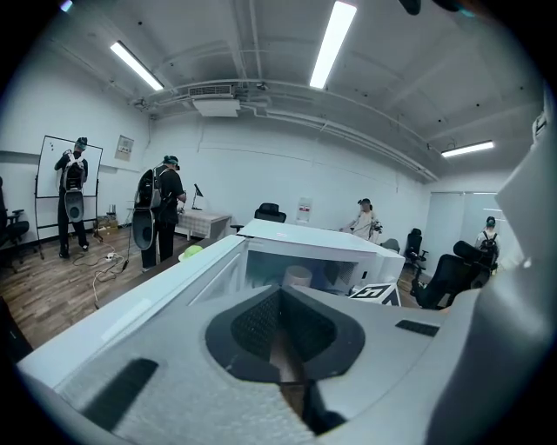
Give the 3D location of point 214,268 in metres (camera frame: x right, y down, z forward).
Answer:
(-0.074, 0.056, 0.139)

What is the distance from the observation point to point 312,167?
258.6cm

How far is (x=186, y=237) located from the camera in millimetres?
2708

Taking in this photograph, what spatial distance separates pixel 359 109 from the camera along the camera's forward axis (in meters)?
1.916

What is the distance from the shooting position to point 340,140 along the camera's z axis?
2535mm

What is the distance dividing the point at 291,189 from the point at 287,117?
1.396 meters

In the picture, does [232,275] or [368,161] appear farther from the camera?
[368,161]

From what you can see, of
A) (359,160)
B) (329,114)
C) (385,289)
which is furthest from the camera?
(359,160)

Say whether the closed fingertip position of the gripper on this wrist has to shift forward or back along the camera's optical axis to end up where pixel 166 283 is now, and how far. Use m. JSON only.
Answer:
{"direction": "back", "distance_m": 0.028}

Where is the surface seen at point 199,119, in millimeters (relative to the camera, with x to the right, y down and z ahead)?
(-1867, -2412, 2374)

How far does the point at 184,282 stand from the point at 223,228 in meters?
2.757

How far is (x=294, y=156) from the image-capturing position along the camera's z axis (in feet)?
8.389

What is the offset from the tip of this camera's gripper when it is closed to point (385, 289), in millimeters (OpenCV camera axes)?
(151, 49, 40)

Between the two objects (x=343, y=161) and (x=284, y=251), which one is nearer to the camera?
(x=284, y=251)

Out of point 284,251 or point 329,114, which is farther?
point 329,114

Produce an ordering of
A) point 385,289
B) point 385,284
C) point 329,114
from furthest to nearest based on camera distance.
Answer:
point 329,114
point 385,284
point 385,289

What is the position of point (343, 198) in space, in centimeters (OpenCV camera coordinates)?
(140.0, -48.9, 266.3)

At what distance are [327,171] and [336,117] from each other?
1209 millimetres

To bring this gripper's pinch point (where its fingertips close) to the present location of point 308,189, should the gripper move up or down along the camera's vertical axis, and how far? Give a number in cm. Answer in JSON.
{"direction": "up", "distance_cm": 71.5}

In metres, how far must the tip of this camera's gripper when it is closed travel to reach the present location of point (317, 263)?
0.429

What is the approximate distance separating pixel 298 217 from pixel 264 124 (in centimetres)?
214.7

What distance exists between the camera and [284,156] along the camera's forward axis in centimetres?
255.2

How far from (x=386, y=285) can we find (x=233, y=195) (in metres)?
2.750

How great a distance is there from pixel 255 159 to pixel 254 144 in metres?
0.335

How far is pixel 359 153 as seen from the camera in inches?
101.35

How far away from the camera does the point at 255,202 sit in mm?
2630

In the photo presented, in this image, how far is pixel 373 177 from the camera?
8.654ft
